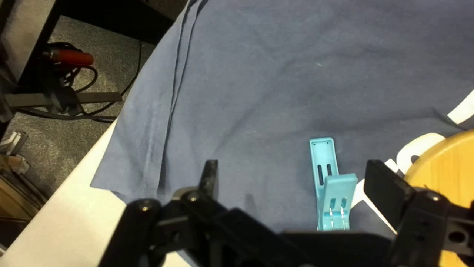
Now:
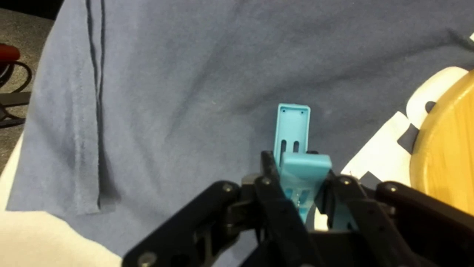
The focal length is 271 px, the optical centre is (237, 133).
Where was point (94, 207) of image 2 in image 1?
[154, 194]
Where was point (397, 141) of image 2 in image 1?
hidden
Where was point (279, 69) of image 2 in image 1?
[307, 115]
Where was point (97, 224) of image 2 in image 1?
hidden
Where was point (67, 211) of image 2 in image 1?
[134, 194]
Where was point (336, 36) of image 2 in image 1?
[351, 98]
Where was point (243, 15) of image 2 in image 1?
[287, 73]
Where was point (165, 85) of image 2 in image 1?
[221, 113]
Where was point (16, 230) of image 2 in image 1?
[83, 202]
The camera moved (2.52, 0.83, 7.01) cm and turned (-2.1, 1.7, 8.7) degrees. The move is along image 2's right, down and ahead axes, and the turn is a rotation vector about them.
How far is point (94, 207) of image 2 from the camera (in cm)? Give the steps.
Match in image 1: (154, 194)
Lens distortion: small
Without the rotation = (154, 194) rotated by (2.1, -1.7, -8.7) degrees = (155, 197)
Disparity in x = 155 - 94 = 61 px
Pixels from centre = 155 - 237 = -82 px
Depth = (focal length * move right - pixels from centre * move ahead) / disparity = (271 * 2.52 - (-82) * 7.01) / 61 = (682.92 - (-574.82)) / 61 = 1257.74 / 61 = 20.6 cm
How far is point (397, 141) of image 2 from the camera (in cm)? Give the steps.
Match in image 1: hidden, so can't triangulate
Estimated depth ~ 19.4 cm
